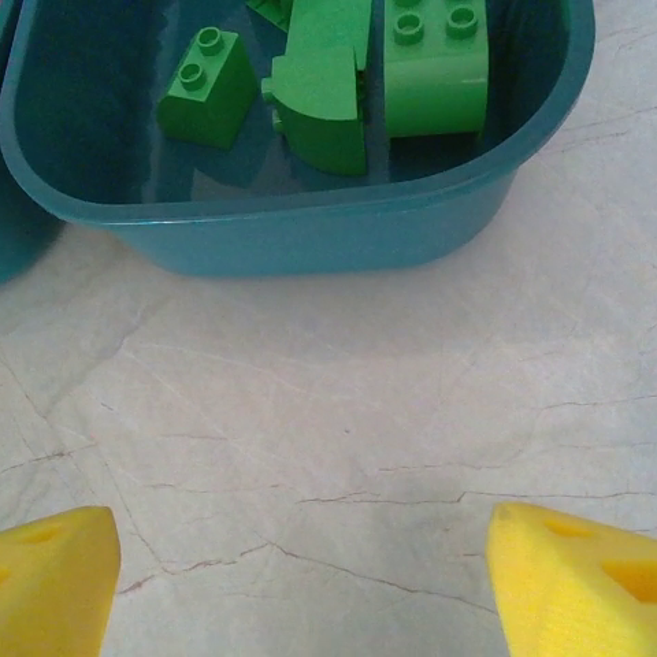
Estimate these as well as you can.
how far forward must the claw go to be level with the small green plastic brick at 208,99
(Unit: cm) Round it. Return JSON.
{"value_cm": 14}
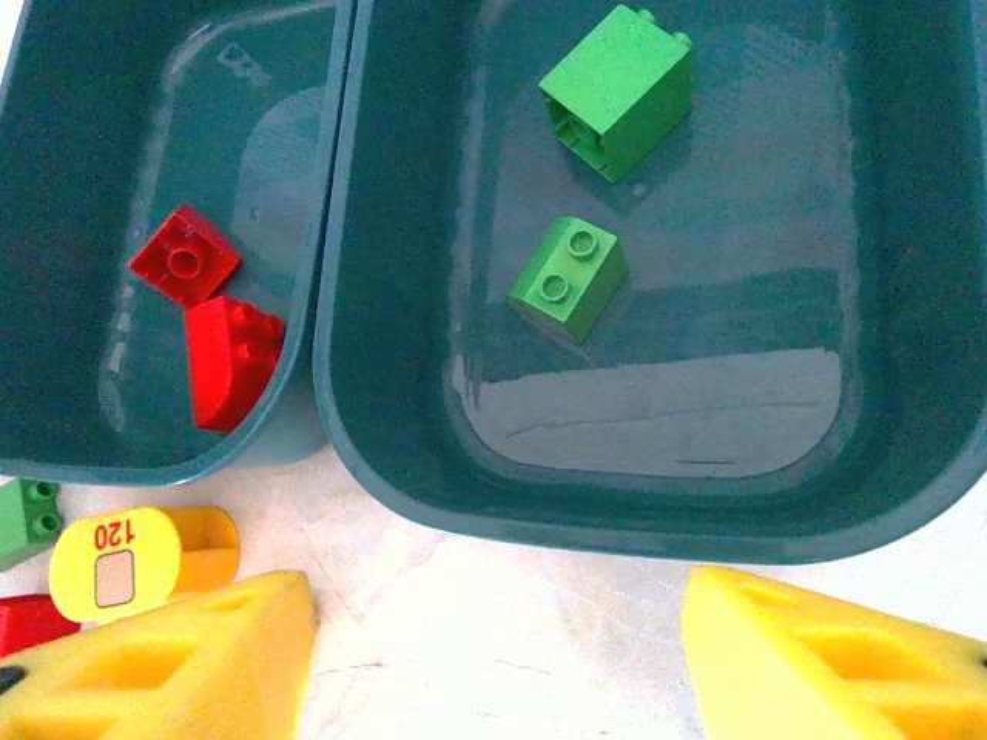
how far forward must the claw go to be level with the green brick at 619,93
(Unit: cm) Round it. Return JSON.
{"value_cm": 14}
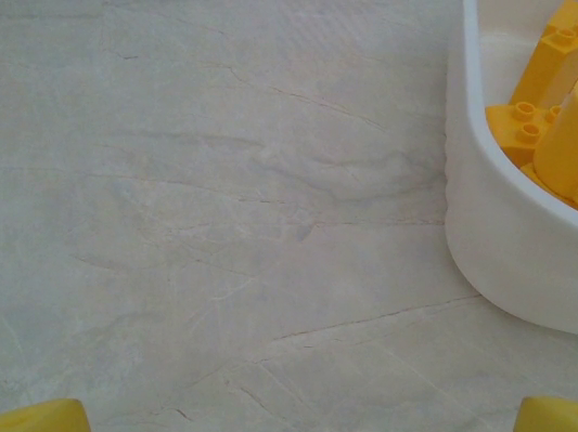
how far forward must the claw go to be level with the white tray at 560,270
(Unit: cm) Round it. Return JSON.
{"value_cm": 4}
